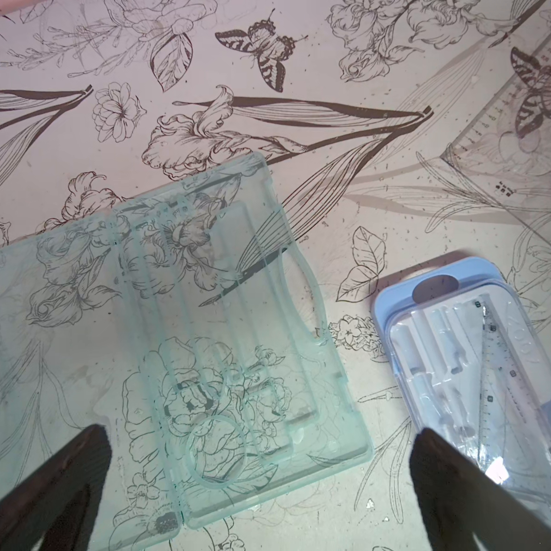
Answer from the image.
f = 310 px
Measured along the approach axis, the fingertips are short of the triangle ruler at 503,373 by 11.1 centimetres.
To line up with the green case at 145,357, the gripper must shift left.
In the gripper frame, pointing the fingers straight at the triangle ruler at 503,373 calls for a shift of 18.0 centimetres right and 8.0 centimetres down.
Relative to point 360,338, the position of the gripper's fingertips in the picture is lower.
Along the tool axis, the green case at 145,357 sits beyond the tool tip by 14.4 centimetres.
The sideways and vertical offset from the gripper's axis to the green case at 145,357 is 10.0 centimetres left and 9.6 centimetres down.
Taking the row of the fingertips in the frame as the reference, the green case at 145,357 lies above it.
